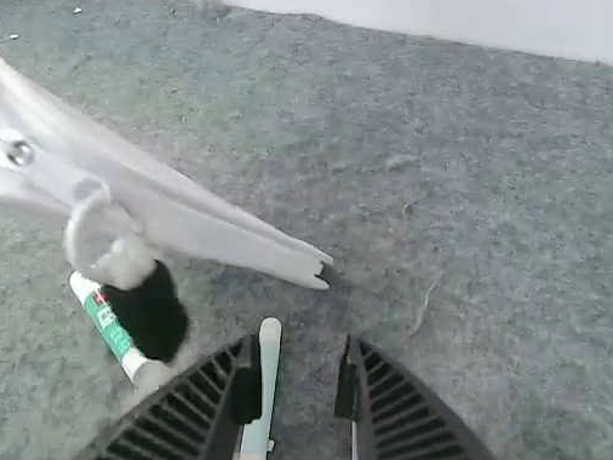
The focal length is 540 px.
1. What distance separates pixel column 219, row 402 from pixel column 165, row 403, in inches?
0.4 inches
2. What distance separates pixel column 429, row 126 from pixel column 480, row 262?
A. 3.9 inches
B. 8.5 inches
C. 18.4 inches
A
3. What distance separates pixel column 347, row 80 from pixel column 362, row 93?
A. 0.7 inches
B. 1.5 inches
A
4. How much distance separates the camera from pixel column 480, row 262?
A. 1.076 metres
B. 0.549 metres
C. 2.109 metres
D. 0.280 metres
D
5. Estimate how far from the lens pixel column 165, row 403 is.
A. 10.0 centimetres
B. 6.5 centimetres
A
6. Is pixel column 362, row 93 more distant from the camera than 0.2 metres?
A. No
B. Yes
B
